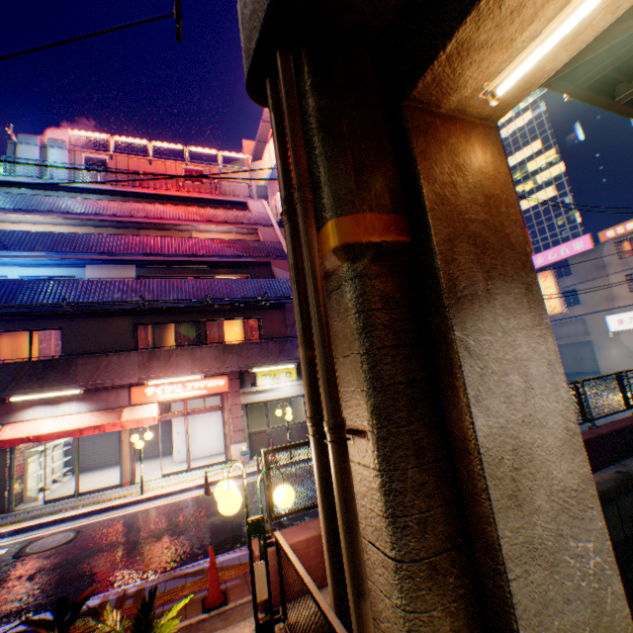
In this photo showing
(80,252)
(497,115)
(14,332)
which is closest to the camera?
(497,115)

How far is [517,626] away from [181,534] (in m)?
8.42

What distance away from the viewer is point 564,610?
2910mm

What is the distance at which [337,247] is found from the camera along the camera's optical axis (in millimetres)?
3504

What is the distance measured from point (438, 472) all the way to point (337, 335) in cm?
176

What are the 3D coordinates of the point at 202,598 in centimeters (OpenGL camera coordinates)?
(-192, -474, -532)

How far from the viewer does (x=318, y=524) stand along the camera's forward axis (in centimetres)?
523

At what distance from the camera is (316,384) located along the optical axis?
382cm

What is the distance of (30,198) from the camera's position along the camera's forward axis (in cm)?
1719

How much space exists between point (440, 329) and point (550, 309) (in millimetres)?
25543

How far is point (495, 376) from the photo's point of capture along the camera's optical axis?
10.6 feet

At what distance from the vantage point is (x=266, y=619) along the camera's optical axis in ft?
12.8

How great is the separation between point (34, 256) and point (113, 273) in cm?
306

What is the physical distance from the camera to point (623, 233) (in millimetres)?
27047

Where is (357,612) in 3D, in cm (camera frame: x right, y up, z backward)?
(38, -276, -295)

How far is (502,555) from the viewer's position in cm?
280

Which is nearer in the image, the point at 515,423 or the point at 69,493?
the point at 515,423

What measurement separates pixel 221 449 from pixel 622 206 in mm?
65632

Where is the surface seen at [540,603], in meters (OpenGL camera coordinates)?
(2.00, -2.57, -2.83)

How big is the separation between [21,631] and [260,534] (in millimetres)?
2678

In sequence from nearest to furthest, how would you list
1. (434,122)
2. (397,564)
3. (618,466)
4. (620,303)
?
(397,564)
(434,122)
(618,466)
(620,303)

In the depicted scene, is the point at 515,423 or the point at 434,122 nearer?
the point at 515,423

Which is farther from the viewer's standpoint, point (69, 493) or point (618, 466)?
point (69, 493)
